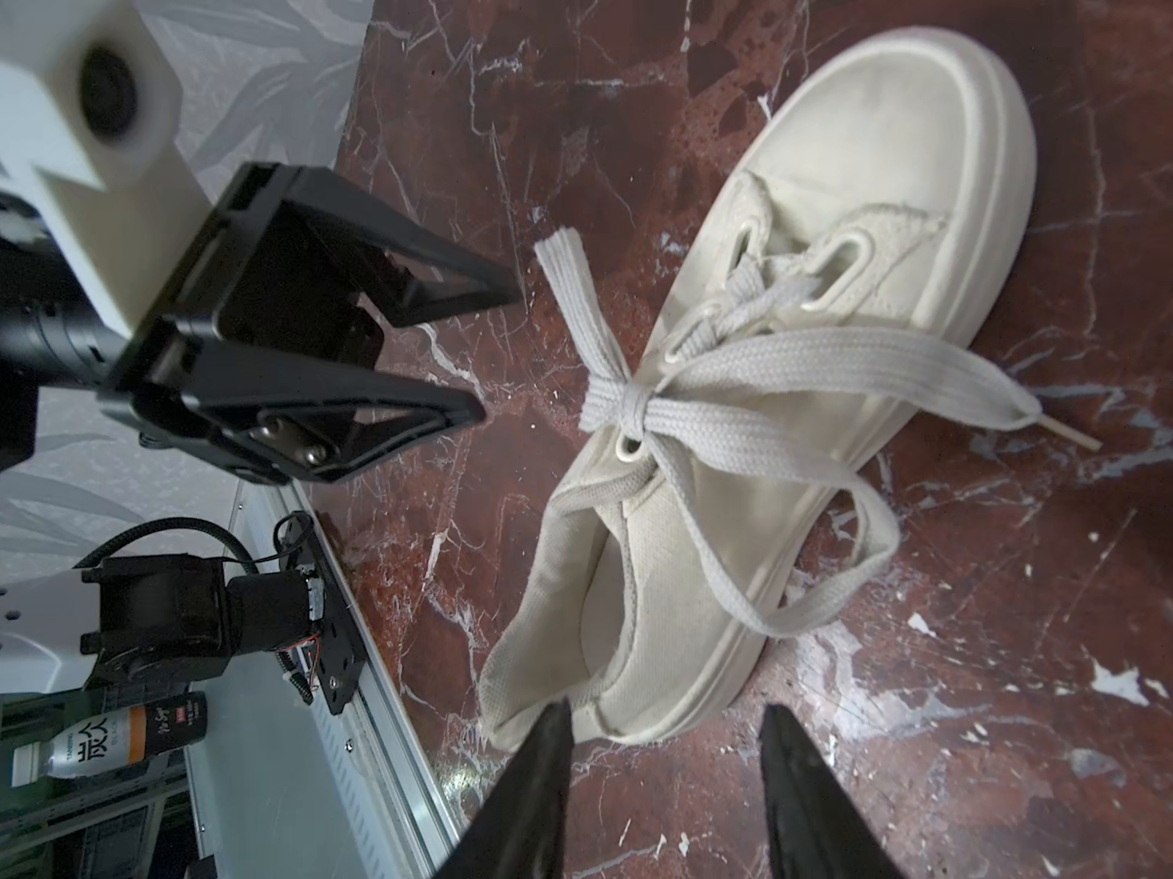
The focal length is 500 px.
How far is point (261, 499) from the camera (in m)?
0.604
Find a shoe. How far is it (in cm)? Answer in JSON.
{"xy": [836, 285], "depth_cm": 14.0}
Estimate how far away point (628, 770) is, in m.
0.240
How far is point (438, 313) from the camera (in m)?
0.214
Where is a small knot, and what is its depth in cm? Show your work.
Location: (635, 395)
Endpoints: (627, 438), (639, 383)
Size in pixels = sqrt((639 - 627)^2 + (438 - 383)^2) = 56 px
True size: about 1.6 cm
Depth = focal length * true size / size in pixels = 500 * 1.6 / 56 = 14.3 cm
